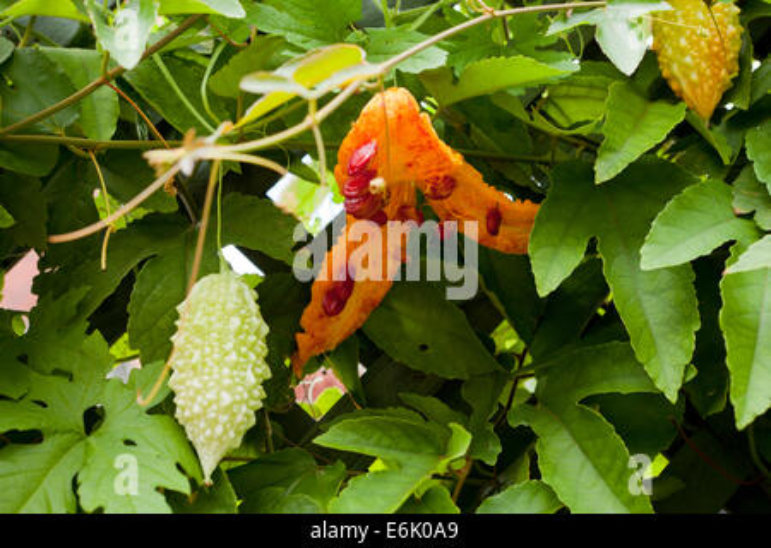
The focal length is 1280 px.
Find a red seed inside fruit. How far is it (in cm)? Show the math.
Position in the image: (338, 295)
Opposite edges: (326, 314), (350, 276)
Apparent size = √((350 - 326)² + (314 - 276)²) = 45 px
Actual size ≈ 1.4 cm
Depth = focal length × actual size / apparent size = 1280 × 1.4 / 45 = 39.8 cm
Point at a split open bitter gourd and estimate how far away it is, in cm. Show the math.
Position in the image: (386, 197)
Opposite edges: (293, 365), (444, 146)
Apparent size = √((444 - 293)² + (365 - 146)²) = 266 px
Actual size ≈ 8.1 cm
Depth = focal length × actual size / apparent size = 1280 × 8.1 / 266 = 39.0 cm
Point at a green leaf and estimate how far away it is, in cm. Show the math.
Position in the image: (619, 250)
Opposite edges: (571, 163), (681, 384)
Apparent size = √((681 - 571)² + (384 - 163)²) = 247 px
Actual size ≈ 7.7 cm
Depth = focal length × actual size / apparent size = 1280 × 7.7 / 247 = 39.9 cm
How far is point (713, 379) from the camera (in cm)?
41.8
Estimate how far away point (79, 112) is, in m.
0.430
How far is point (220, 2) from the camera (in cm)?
37.3
